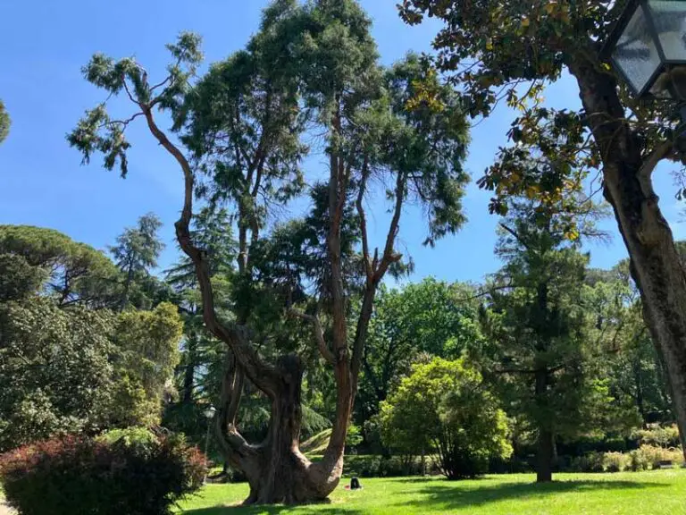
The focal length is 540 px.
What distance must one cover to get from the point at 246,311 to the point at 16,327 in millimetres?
11677

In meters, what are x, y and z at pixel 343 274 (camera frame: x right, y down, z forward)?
(0.01, 0.49, 16.14)

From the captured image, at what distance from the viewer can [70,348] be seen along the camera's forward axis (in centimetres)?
2055

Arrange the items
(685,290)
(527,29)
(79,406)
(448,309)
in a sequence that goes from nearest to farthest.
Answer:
(685,290) → (527,29) → (79,406) → (448,309)

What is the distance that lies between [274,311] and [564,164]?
10705 mm

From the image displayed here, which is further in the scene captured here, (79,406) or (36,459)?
(79,406)

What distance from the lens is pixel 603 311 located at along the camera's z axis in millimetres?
19719

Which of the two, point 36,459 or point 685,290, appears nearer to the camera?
point 685,290

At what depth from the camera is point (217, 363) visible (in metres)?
30.7

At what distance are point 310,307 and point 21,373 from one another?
38.4 ft

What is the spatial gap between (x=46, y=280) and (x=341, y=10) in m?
25.9

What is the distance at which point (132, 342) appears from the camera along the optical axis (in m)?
26.1

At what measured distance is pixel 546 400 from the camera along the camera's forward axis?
51.3 ft

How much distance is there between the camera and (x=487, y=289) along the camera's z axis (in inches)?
790

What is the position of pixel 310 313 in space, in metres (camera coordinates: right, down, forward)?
(-0.95, 1.63, 15.91)

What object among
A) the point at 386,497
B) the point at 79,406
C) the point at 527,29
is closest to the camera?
the point at 527,29

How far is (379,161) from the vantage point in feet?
48.6

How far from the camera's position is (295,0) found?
15.9 m

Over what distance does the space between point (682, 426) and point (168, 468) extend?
8028 millimetres

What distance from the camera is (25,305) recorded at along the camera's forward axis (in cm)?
2314

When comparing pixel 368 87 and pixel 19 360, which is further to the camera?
pixel 19 360

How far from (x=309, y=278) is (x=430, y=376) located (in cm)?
926

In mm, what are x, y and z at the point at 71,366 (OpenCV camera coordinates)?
(-10188, 4065, 20391)
